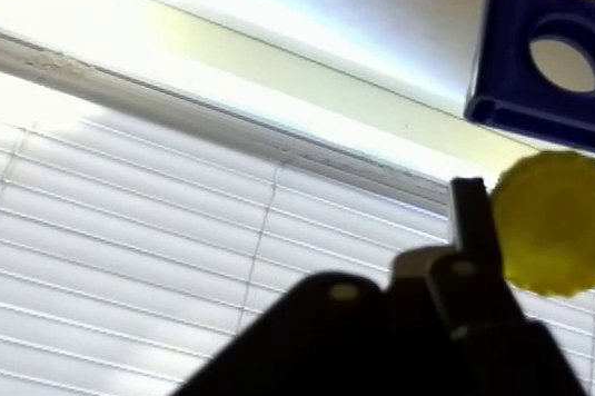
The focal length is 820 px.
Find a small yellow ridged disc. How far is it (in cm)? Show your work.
Pixel: (559, 198)
Endpoints: (550, 151), (579, 292)
Apparent span = √((579 − 550)² + (292 − 151)²) = 144 px
True span ≈ 2.7 cm
Distance = focal length × true span ÷ apparent span = 820 × 2.7 ÷ 144 = 15.4 cm
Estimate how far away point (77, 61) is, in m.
0.64
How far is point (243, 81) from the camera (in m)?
0.73
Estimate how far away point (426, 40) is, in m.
0.66
